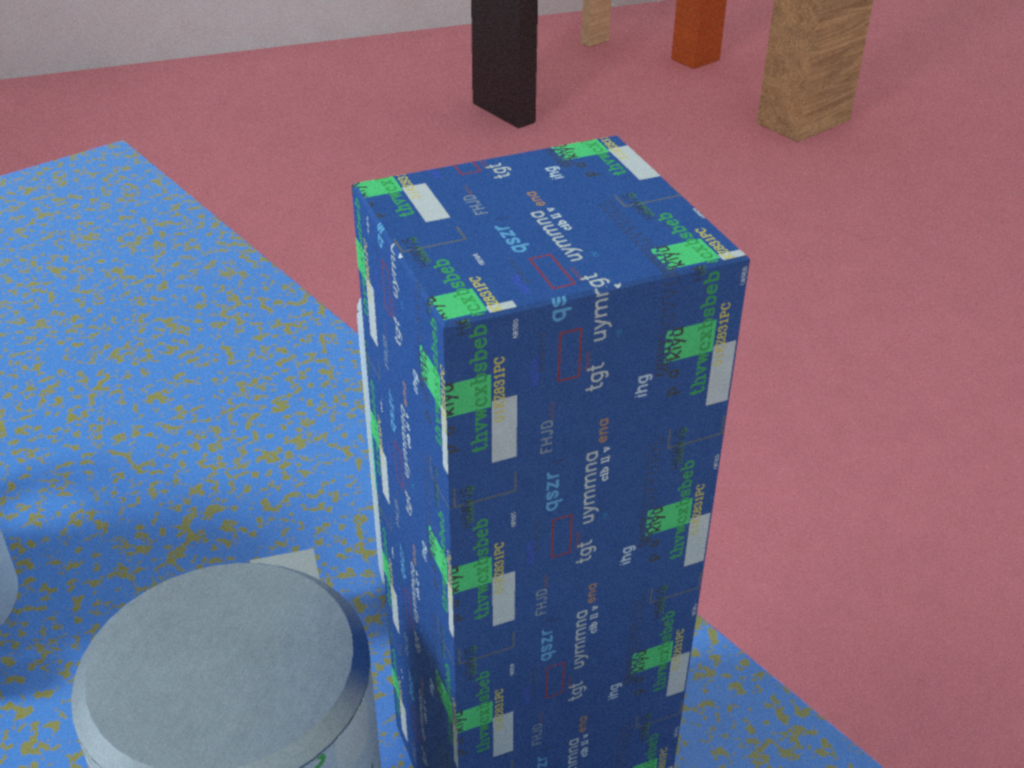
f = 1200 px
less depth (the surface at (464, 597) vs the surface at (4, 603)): the surface at (464, 597)
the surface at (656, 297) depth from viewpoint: 10 inches
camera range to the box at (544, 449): 11 inches
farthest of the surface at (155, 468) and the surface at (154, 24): the surface at (154, 24)
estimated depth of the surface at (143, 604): 12 inches
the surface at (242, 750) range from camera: 11 inches
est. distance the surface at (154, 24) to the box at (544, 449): 119 inches
